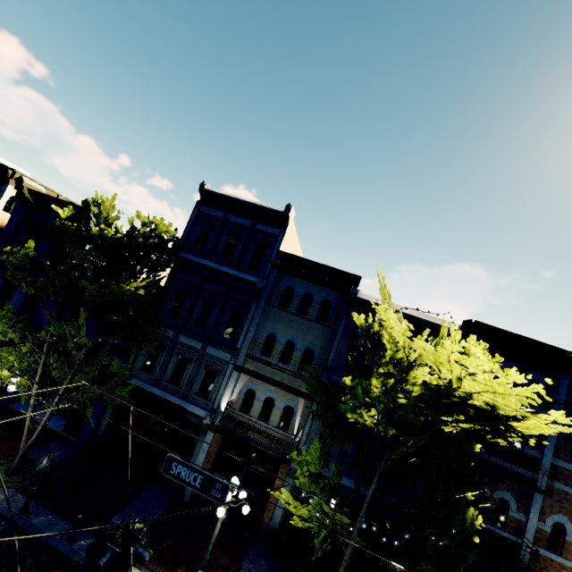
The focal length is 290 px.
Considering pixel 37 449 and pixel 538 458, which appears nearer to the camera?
pixel 538 458

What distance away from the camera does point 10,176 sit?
17.9 metres

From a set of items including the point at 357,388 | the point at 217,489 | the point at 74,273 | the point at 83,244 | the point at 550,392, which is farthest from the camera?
the point at 550,392

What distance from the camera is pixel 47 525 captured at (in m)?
9.36

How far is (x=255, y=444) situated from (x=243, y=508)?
377 cm

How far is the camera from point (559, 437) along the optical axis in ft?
38.2

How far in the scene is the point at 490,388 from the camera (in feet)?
17.7

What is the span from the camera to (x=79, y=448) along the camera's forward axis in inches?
533

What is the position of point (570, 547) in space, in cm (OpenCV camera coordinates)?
(1091, 1002, 1096)

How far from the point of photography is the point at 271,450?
12.8m

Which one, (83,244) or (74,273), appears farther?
(83,244)

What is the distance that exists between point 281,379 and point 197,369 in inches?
161

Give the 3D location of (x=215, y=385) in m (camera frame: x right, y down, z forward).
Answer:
(-3.41, 4.84, 13.89)

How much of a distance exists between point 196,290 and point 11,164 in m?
25.3

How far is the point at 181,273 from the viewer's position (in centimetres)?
1544

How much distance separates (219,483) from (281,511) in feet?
25.0

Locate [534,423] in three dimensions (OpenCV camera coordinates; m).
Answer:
(5.36, 2.96, 6.16)

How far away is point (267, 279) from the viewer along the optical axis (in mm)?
14344

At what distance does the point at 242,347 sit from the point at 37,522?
8.94 metres

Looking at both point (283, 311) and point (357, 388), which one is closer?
point (357, 388)

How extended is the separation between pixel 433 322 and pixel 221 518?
34.9 feet

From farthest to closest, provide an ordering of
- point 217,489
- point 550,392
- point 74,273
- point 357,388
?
point 550,392 → point 74,273 → point 357,388 → point 217,489

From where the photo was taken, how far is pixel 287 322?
46.1ft
